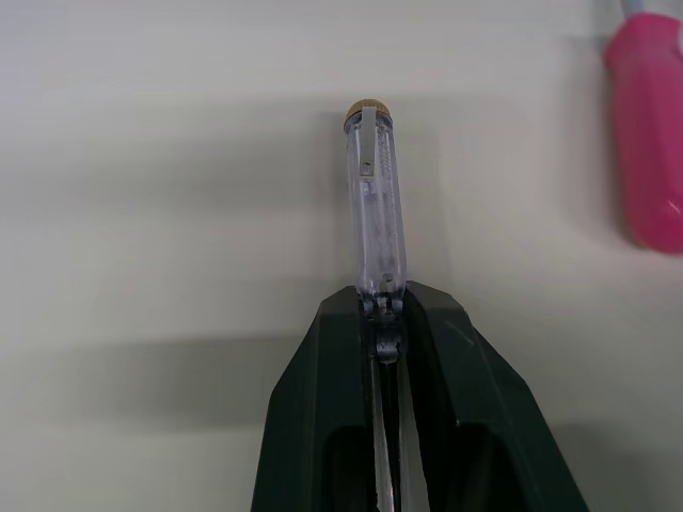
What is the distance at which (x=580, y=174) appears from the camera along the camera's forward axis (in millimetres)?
110

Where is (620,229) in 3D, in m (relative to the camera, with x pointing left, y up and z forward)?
(-0.071, 0.008, 0.105)

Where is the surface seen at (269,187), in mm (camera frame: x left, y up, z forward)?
(19, 19, 110)

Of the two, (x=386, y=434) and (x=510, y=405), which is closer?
(x=510, y=405)

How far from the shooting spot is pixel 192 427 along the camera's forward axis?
0.297 ft

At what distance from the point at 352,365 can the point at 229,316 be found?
0.044m

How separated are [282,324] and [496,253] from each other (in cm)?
5.5

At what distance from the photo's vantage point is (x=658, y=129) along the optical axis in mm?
98

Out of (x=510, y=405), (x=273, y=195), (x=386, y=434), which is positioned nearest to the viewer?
(x=510, y=405)

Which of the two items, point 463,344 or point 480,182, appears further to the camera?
point 480,182

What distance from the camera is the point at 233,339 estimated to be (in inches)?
3.83

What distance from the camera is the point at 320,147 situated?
0.113 metres

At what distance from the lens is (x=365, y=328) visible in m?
0.086

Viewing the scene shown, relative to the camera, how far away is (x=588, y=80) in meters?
0.121

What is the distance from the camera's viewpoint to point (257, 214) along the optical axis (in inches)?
4.22

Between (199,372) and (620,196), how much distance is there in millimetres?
114

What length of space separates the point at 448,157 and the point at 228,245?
62mm
